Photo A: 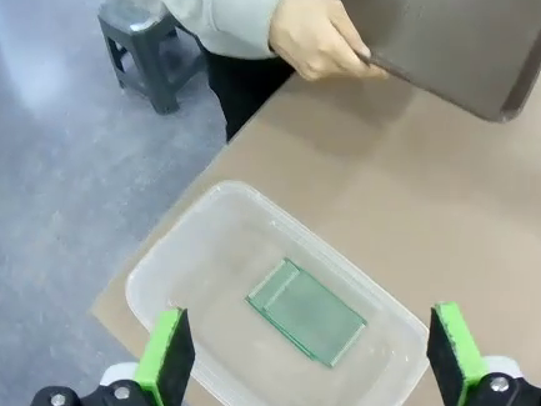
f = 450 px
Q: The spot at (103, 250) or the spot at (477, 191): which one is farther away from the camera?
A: spot at (103, 250)
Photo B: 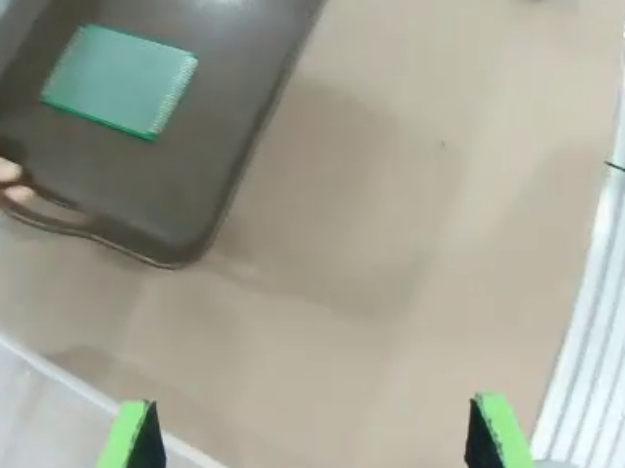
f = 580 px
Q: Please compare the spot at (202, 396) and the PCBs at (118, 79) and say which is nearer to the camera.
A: PCBs at (118, 79)
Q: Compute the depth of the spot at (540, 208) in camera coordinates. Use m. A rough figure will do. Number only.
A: 0.59
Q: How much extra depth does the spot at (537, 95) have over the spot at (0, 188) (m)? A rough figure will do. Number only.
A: 0.22
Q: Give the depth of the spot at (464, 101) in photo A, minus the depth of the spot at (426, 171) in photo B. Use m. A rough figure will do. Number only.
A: -0.19
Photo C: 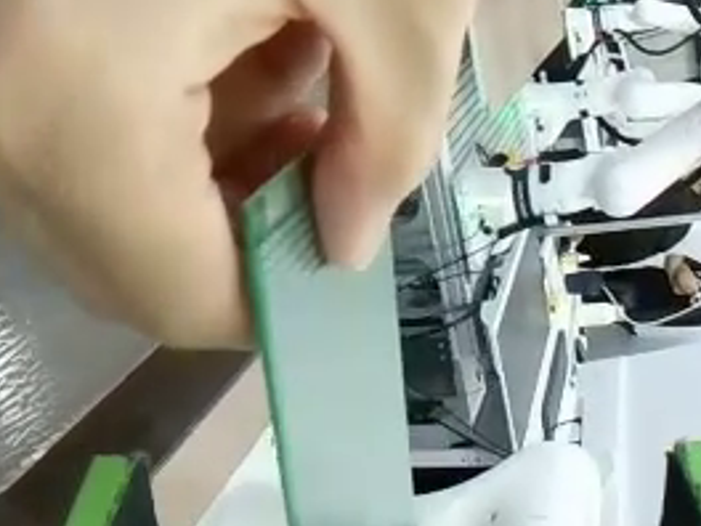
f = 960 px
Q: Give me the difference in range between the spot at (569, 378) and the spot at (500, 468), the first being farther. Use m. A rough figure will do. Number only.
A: 1.77
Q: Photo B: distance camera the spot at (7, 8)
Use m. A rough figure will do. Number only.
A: 0.45
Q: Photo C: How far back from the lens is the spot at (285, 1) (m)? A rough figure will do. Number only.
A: 0.15
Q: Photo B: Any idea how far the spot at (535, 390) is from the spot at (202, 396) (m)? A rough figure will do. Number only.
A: 0.33
